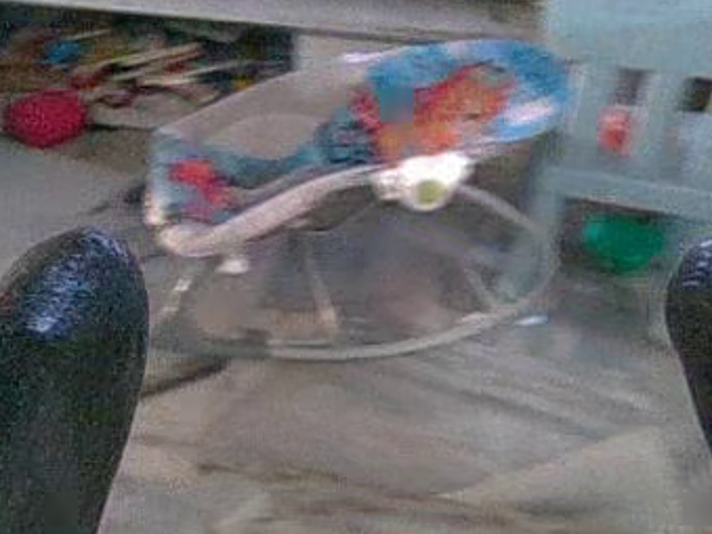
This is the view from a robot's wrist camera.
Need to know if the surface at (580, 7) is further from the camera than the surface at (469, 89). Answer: nope
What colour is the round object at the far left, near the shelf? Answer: The round object at the far left is red.
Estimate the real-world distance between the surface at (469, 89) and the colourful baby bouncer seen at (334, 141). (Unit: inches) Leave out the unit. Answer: 9
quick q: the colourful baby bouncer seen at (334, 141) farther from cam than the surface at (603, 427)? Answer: yep
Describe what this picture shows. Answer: A blurry view between two black gripper fingers shows a colourful baby bouncer on the floor, with a cluttered shelf behind it and pale blue furniture to the right.
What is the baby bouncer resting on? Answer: The baby bouncer is resting on the floor.
